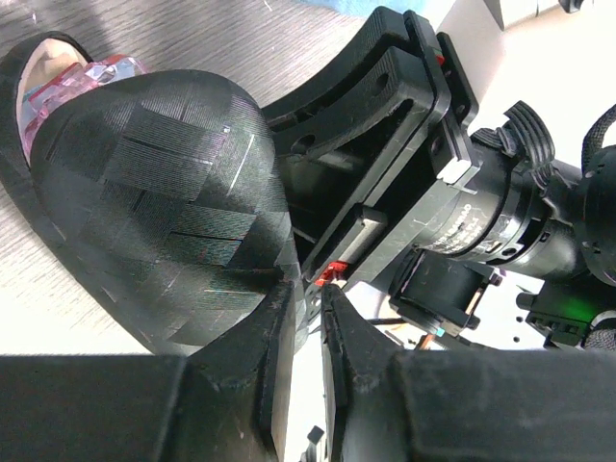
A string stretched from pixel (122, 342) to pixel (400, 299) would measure 11 inches.
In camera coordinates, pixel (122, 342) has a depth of 9 inches.
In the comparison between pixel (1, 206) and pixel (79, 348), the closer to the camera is pixel (1, 206).
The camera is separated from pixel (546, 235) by 7 inches.
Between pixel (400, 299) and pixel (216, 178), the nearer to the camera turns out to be pixel (216, 178).
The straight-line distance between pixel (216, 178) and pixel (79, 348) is 6 inches.
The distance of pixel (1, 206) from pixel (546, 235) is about 8 inches.
